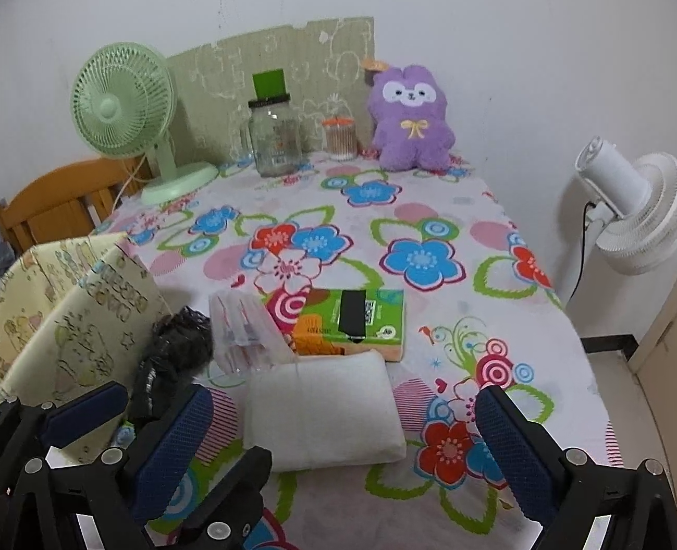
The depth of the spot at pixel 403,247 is 32 centimetres.
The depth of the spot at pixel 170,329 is 21 centimetres.
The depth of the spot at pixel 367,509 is 14 centimetres.
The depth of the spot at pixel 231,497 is 8 centimetres.
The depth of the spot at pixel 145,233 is 44 centimetres.
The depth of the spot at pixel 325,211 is 41 centimetres.
